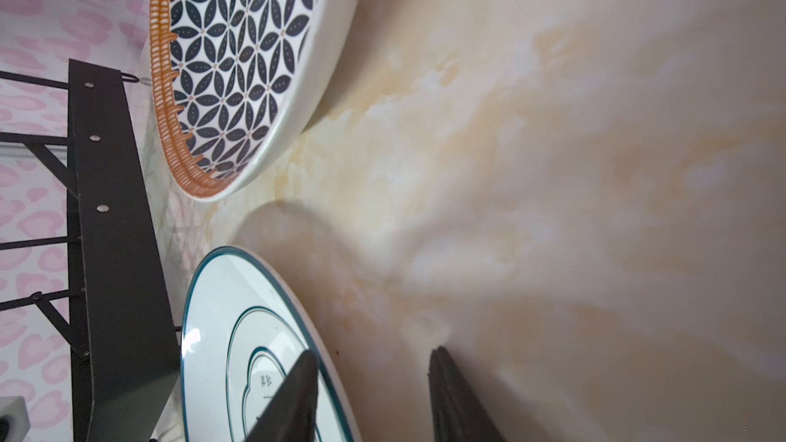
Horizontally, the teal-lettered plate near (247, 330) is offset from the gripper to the left.
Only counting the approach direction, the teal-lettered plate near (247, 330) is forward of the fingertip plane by 6.6 centimeters.
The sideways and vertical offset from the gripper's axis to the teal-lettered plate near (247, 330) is 7.8 centimeters left and 6.1 centimeters down.
